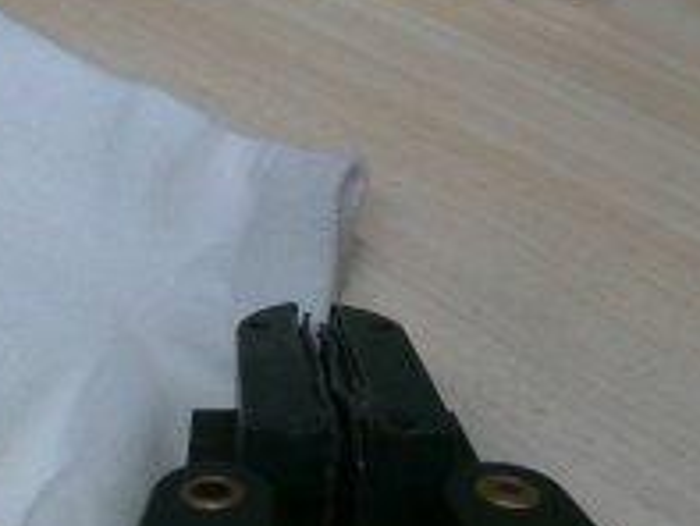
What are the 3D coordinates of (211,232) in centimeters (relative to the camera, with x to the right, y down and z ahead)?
(-2.1, -0.4, 11.4)

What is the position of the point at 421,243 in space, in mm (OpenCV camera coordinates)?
(11, -3, 134)

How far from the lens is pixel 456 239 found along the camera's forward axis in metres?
0.135

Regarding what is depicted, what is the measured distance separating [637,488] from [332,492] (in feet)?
0.185

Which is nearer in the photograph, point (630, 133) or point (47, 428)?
point (47, 428)

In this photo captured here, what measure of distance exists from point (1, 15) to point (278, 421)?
0.118m

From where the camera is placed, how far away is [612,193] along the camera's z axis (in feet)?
0.462

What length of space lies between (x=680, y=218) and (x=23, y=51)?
0.122 metres

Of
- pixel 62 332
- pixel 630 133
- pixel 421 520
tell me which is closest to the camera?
pixel 421 520

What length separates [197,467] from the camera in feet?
0.237

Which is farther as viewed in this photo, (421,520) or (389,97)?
(389,97)

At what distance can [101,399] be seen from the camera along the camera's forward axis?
93 mm

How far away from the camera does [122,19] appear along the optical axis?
157 millimetres

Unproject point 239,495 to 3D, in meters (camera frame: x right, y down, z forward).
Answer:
(-0.010, 0.021, 0.068)

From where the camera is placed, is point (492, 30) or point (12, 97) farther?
point (492, 30)

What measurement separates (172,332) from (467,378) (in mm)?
47

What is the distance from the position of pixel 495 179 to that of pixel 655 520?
0.061 meters

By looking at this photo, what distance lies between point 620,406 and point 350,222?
49mm

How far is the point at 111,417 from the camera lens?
91mm

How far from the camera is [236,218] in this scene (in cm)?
11.6

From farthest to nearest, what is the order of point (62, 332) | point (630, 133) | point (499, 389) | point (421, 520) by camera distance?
point (630, 133)
point (499, 389)
point (62, 332)
point (421, 520)

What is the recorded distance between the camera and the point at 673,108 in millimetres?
151

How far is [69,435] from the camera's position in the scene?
0.090 m
